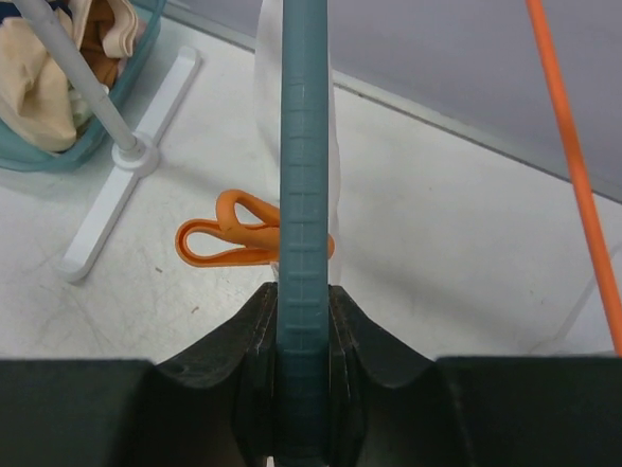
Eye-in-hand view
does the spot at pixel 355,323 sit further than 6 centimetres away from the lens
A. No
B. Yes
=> B.
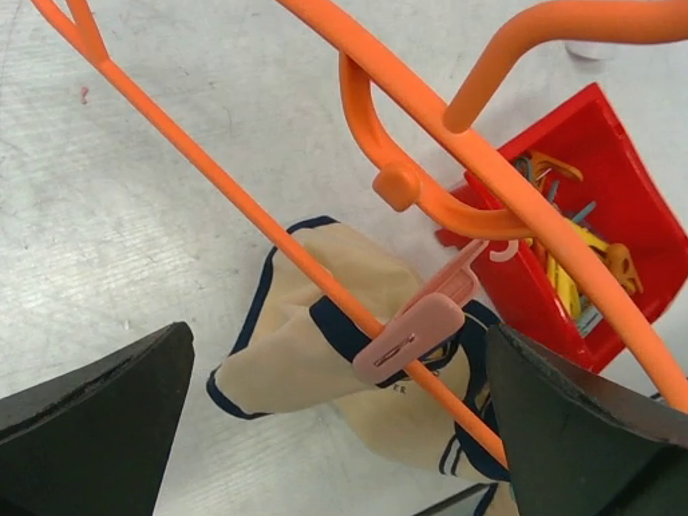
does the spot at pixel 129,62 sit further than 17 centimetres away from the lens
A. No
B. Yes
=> B.
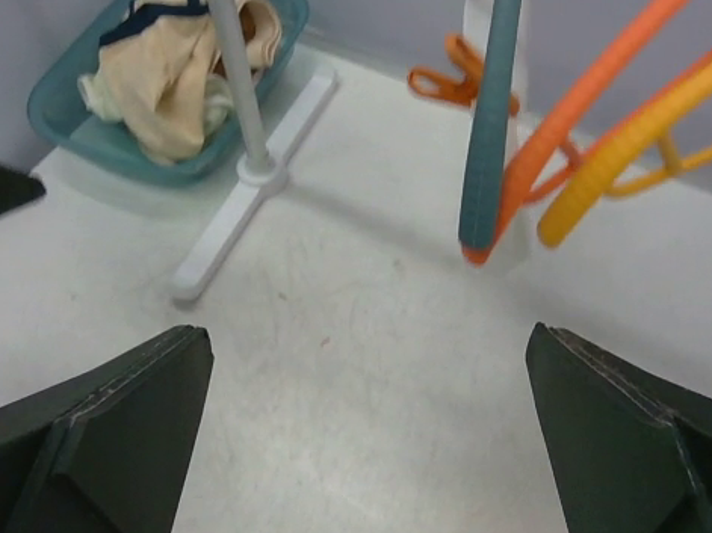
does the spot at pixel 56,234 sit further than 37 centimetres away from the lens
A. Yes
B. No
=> A.
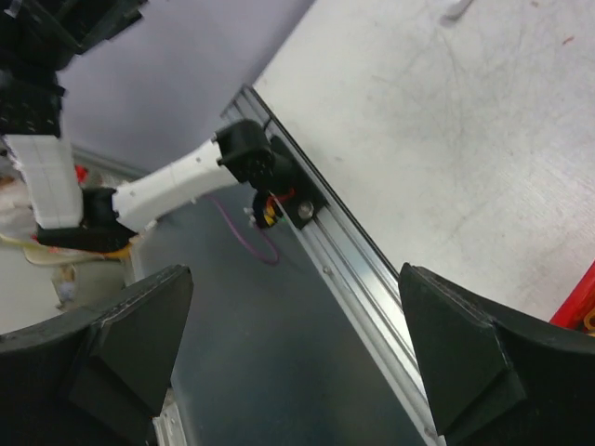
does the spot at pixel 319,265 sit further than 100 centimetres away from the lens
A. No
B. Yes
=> A.
